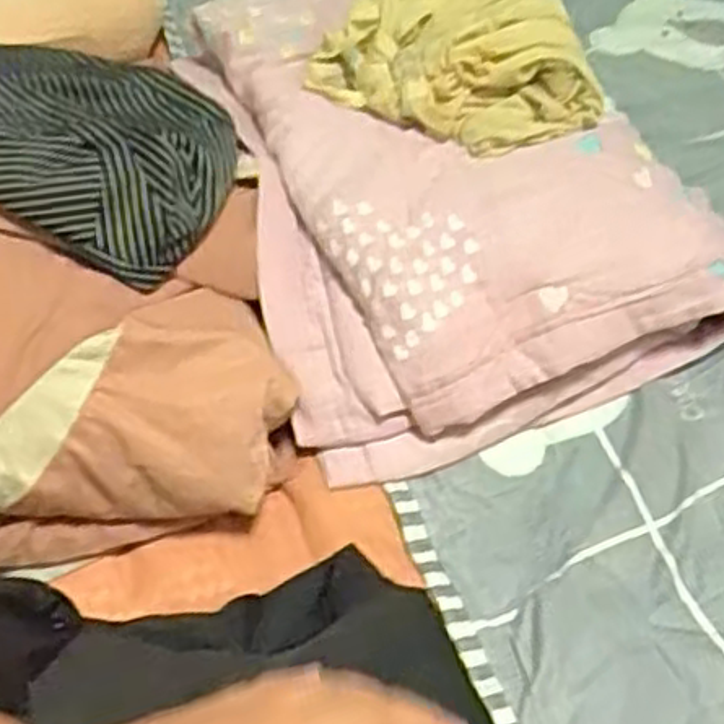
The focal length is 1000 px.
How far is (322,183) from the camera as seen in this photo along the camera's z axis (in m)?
0.727

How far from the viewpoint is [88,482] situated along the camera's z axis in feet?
2.014

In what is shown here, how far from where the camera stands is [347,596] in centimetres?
59.5

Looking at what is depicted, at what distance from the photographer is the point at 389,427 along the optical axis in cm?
68.9

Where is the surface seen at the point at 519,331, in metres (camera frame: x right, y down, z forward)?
(0.108, -0.021, 0.682)

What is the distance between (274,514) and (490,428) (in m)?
0.161

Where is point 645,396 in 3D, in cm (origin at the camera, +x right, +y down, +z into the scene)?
(20.8, 2.5, 72.9)

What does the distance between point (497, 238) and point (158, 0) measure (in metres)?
0.469

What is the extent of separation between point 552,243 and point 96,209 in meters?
0.311

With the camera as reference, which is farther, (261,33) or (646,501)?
(261,33)

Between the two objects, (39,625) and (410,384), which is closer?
(39,625)

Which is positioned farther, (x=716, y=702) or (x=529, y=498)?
(x=529, y=498)

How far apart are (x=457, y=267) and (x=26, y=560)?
339 mm

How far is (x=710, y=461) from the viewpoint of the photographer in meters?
0.704

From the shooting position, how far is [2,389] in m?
0.599

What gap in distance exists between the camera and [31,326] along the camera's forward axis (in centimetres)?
61.7

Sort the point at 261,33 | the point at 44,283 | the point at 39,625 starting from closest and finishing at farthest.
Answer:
the point at 39,625 < the point at 44,283 < the point at 261,33

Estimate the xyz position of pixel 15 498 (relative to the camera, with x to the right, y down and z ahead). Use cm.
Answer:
(-20.5, 8.1, 59.8)

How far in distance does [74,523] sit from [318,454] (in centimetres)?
16.7

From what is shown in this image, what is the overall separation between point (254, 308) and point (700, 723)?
389 millimetres

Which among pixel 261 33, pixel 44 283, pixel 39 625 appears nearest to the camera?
pixel 39 625

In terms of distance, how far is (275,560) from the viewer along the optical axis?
0.658m

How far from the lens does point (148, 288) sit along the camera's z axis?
0.647m
